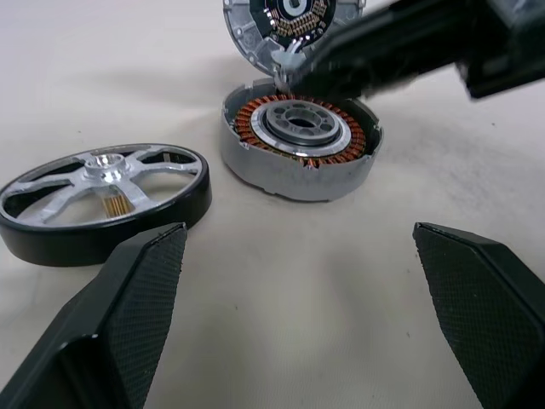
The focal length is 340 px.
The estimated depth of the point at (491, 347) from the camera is 67 mm.
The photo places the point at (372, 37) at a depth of 131 mm.
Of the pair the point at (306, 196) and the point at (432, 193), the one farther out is the point at (432, 193).
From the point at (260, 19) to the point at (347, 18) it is 57 mm.
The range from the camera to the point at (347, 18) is 212 mm.
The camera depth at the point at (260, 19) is 199 mm.
